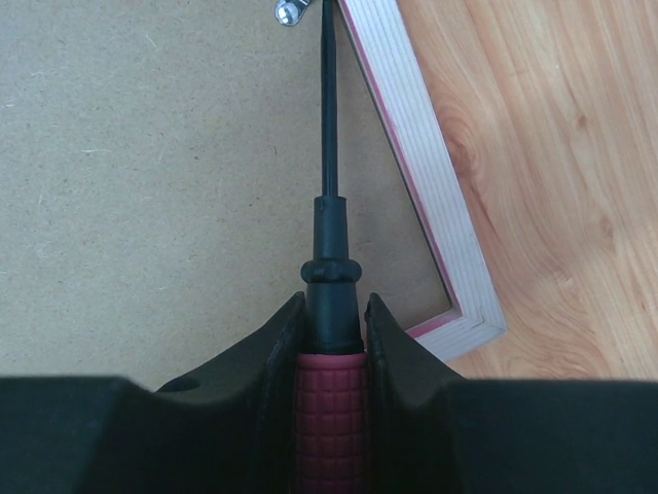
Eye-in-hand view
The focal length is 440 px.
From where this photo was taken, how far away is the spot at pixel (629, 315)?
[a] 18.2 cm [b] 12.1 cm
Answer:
[a]
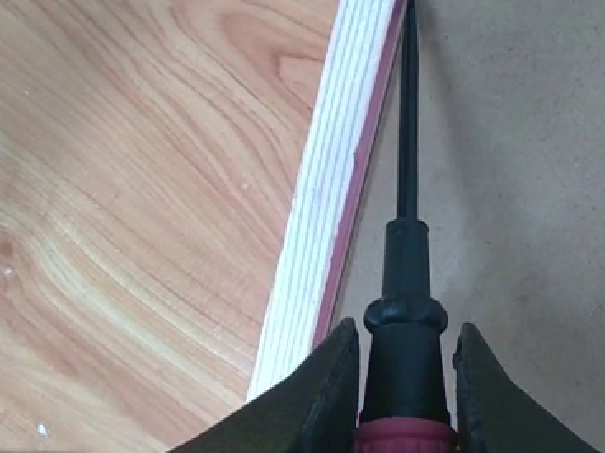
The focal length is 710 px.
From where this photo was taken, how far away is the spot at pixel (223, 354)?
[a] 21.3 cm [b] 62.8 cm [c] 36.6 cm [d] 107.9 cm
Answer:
[a]
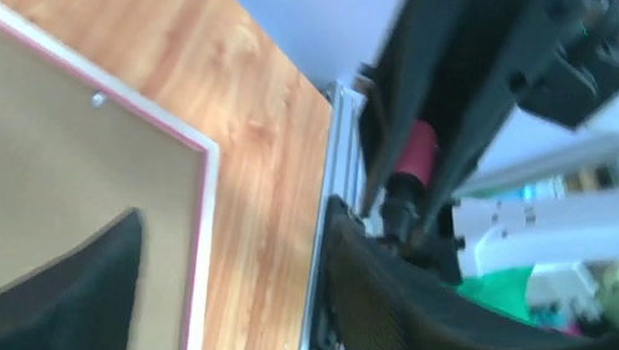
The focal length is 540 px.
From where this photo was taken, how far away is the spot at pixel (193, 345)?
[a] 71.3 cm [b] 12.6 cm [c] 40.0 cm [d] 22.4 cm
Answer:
[c]
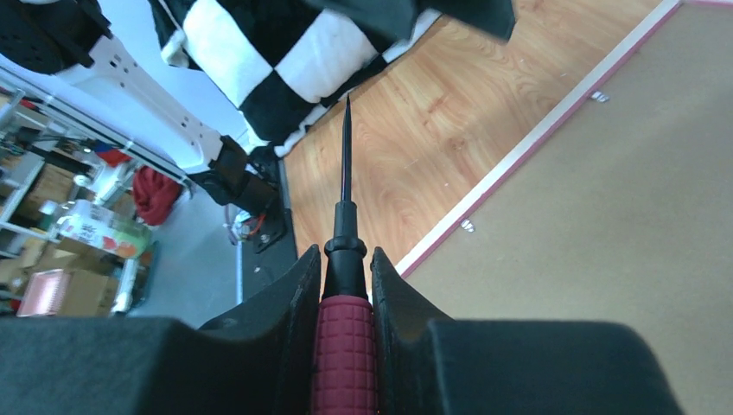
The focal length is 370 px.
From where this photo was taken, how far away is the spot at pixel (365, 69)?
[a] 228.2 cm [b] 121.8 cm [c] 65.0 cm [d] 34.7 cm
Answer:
[c]
